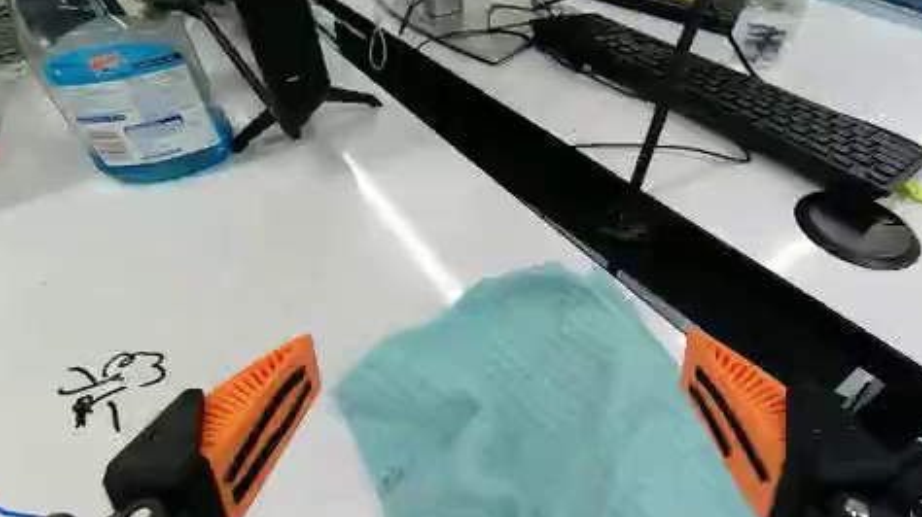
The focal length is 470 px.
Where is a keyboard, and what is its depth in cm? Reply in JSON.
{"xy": [835, 148], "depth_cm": 40.0}
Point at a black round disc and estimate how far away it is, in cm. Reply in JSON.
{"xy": [864, 234], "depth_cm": 36.3}
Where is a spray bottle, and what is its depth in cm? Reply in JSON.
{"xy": [125, 78], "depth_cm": 35.6}
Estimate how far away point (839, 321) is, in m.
0.315
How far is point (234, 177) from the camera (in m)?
0.424
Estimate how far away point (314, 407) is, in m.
0.271
